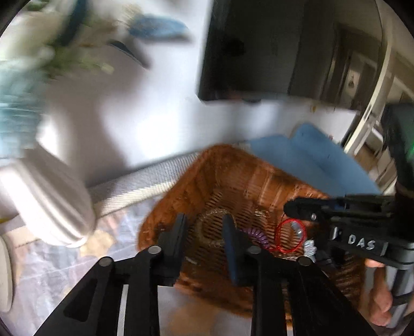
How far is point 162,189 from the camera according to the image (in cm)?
24.0

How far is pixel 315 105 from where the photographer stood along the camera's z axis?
443 millimetres

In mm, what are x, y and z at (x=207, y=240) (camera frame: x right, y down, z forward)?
(0, 84, 180)

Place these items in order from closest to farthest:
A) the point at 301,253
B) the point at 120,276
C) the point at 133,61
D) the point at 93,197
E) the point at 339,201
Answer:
the point at 120,276
the point at 339,201
the point at 133,61
the point at 301,253
the point at 93,197

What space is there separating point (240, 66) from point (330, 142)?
357mm

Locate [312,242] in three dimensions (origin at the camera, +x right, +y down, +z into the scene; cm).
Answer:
(14.5, 10.1, 17.6)

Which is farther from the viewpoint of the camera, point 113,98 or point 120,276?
point 113,98

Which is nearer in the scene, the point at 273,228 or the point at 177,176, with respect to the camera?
the point at 273,228

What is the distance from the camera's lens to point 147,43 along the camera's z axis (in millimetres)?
144

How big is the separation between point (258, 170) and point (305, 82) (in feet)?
0.47

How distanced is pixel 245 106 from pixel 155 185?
0.22 m

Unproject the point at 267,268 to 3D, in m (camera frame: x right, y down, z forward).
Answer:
(0.027, 0.045, 0.061)

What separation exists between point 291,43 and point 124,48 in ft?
0.57

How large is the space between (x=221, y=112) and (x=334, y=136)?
1.04 metres

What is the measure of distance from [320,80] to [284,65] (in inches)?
4.27

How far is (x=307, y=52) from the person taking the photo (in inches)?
5.31

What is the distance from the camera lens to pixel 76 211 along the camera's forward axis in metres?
0.13

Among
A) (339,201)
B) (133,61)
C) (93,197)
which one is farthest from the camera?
(93,197)

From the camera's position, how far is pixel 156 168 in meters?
0.26

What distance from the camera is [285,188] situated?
0.734ft

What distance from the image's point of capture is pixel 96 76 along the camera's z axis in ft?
0.46

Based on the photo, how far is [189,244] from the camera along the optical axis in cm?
17.7

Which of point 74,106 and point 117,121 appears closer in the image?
point 74,106
